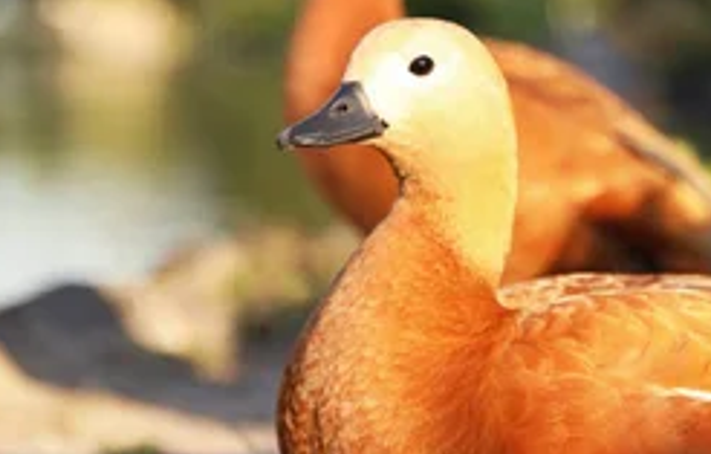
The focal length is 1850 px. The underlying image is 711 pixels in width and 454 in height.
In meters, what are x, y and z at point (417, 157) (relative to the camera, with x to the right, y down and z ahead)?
(0.13, -0.15, 3.98)

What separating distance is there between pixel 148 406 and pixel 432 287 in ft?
11.6

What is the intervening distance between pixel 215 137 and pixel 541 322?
22904mm

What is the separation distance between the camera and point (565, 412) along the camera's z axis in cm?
382

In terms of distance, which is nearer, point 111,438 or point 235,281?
point 111,438

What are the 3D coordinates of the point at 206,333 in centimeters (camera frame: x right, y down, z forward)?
(-75, 54, 929)

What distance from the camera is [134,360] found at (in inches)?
327

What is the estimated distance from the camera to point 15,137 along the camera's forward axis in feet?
86.6

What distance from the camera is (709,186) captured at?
590cm

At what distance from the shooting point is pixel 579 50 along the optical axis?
1821 inches

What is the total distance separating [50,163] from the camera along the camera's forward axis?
73.6ft

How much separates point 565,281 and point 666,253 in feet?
4.73

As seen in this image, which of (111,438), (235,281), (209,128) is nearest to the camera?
(111,438)

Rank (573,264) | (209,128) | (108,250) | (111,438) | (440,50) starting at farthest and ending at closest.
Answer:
(209,128), (108,250), (111,438), (573,264), (440,50)

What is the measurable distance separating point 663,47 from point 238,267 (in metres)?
29.0

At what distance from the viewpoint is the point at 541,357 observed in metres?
3.87

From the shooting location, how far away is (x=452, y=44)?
3.92 m

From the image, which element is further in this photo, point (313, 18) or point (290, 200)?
point (290, 200)

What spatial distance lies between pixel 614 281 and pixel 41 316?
4.87m

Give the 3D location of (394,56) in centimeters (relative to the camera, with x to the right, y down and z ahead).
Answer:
(8, -36, 388)

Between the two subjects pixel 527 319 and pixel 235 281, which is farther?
pixel 235 281

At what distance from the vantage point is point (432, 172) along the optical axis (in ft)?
13.1

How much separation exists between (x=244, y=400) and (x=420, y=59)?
151 inches
